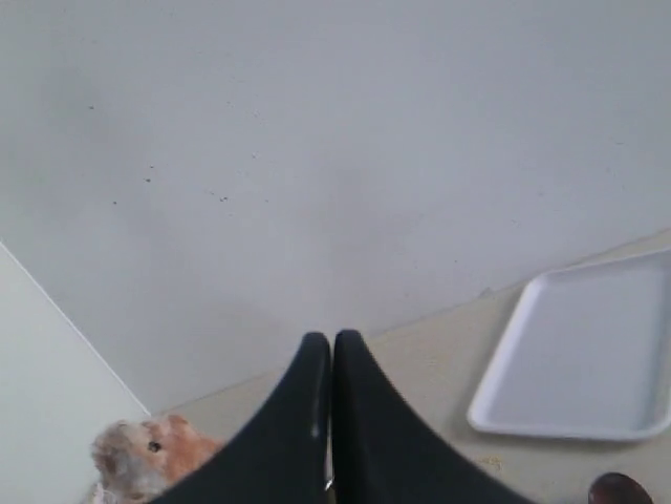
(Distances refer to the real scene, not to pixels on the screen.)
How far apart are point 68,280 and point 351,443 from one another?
1.067 meters

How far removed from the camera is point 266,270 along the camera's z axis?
0.846 metres

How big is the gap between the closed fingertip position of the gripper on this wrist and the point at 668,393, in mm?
433

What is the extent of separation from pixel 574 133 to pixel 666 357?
0.269 meters

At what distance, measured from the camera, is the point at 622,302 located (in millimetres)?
571

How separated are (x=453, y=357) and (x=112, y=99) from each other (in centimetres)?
60.9

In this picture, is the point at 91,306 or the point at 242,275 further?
the point at 91,306

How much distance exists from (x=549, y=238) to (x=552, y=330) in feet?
0.458

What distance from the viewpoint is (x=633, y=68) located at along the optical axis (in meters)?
0.560

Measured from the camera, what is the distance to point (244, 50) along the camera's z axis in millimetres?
675

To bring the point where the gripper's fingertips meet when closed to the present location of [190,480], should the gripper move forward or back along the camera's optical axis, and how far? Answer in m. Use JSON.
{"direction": "back", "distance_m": 0.057}

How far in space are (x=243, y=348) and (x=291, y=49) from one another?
53.2cm

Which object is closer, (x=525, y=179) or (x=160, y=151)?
(x=525, y=179)

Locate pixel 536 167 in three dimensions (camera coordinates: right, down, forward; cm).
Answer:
(25.2, -7.8, 64.6)

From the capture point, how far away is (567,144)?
2.037 ft

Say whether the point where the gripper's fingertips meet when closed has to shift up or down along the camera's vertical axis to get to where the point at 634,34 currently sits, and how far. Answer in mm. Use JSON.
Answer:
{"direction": "up", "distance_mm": 236}

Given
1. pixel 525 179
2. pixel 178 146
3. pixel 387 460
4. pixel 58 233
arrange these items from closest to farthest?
pixel 387 460, pixel 525 179, pixel 178 146, pixel 58 233

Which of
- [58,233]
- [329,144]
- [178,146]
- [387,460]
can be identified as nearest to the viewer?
[387,460]

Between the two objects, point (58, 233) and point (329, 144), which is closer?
point (329, 144)

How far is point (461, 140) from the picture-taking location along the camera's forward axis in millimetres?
656

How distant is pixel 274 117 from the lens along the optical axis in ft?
2.330

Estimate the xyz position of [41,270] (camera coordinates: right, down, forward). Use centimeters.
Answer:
(-57.0, 7.9, 101.9)

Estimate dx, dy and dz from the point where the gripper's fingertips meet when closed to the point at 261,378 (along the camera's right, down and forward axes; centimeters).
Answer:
(-13.1, 23.9, 82.8)

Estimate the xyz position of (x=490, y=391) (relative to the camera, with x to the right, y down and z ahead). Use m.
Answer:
(0.172, 0.177, 0.572)

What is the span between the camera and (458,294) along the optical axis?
30.46 inches

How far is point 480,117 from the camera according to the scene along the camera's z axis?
0.634 m

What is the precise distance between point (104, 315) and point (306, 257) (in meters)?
0.463
